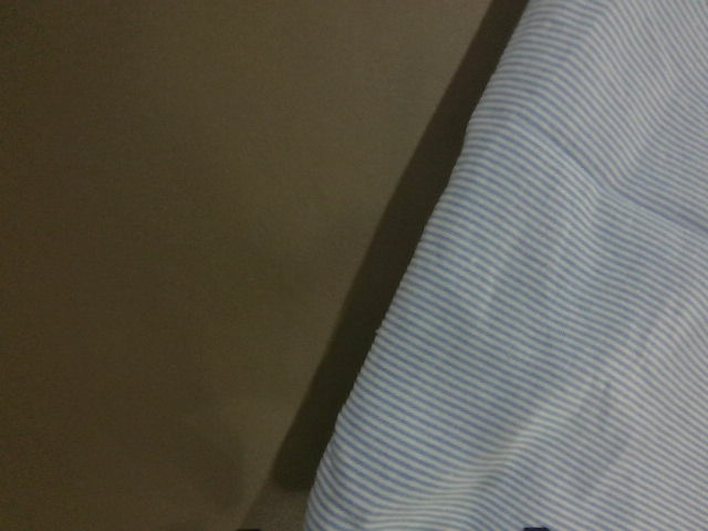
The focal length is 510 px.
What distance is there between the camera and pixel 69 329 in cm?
14.3

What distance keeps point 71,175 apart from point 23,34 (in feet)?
0.13

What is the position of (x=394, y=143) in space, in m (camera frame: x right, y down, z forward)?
(0.013, -0.040, 0.165)

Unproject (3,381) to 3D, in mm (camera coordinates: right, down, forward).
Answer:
(-95, 31, 139)

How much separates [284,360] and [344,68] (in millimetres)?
92

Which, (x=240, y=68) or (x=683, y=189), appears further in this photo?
(x=683, y=189)

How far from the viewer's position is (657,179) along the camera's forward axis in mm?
179

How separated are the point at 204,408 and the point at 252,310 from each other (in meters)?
0.03

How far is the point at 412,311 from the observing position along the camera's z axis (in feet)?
0.50

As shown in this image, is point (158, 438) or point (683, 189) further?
point (683, 189)

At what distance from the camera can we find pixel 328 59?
6.23 inches

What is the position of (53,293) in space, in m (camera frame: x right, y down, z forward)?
(-0.083, 0.007, 0.141)

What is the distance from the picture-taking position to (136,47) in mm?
144

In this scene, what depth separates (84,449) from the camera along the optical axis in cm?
14.5

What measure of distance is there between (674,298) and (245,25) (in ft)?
0.54

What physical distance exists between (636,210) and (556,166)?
0.124ft

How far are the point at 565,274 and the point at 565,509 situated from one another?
0.08 m

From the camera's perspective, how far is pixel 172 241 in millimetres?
149

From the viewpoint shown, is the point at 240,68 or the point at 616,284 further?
the point at 616,284

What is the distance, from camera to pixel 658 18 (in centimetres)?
18.1

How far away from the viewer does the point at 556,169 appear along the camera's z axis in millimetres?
161
